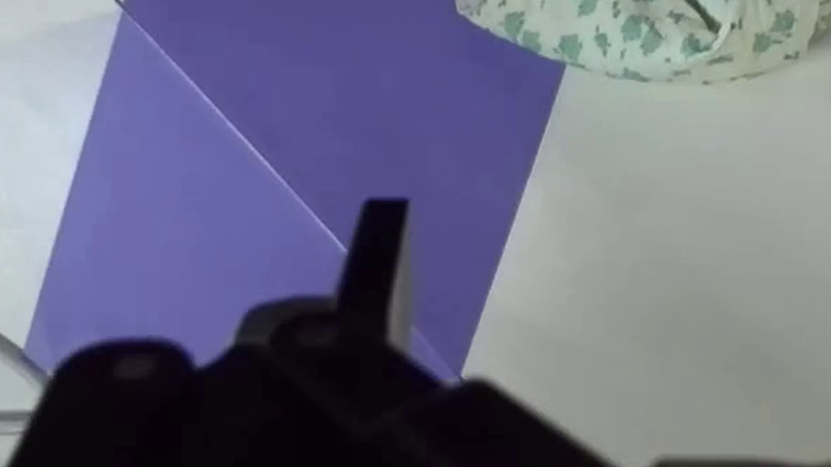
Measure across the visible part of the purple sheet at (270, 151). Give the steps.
True size: about 25.6 cm
Opposite edges: (97, 101), (511, 222)
Size in pixels = sqrt((511 - 97)^2 + (222 - 101)^2) = 431 px
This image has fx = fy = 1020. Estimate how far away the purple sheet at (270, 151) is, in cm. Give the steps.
Depth = focal length * true size / size in pixels = 1020 * 25.6 / 431 = 60.6 cm
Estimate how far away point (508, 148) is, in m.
0.586
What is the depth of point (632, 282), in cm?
58.5
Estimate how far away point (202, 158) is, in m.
0.605
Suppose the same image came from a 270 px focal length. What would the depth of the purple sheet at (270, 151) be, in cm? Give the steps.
Depth = focal length * true size / size in pixels = 270 * 25.6 / 431 = 16.0 cm
